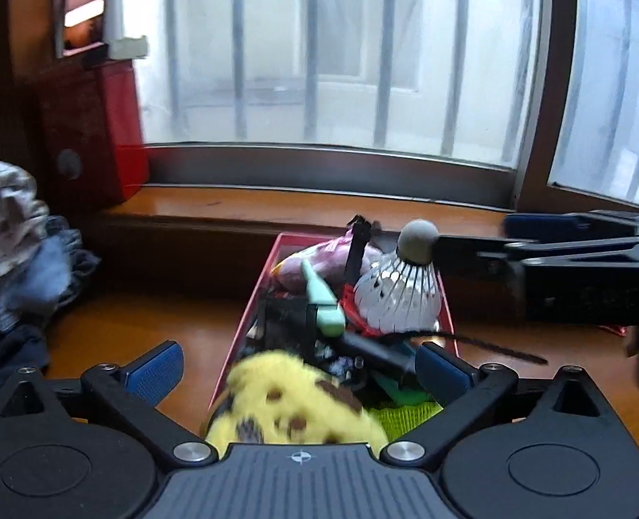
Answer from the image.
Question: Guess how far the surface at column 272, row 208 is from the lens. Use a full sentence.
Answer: The range from the camera to the surface at column 272, row 208 is 17.3 inches.

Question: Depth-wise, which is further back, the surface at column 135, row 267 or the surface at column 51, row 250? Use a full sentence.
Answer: Comparing how far the surface at column 135, row 267 and the surface at column 51, row 250 are from the camera, the farther is the surface at column 135, row 267.

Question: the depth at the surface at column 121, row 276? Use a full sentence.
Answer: The surface at column 121, row 276 is at a depth of 17.8 inches.

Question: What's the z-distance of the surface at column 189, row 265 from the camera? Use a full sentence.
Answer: The estimated depth of the surface at column 189, row 265 from the camera is 17.1 inches.

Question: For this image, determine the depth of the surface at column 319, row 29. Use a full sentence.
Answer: The image puts the surface at column 319, row 29 at a depth of 19.1 inches.

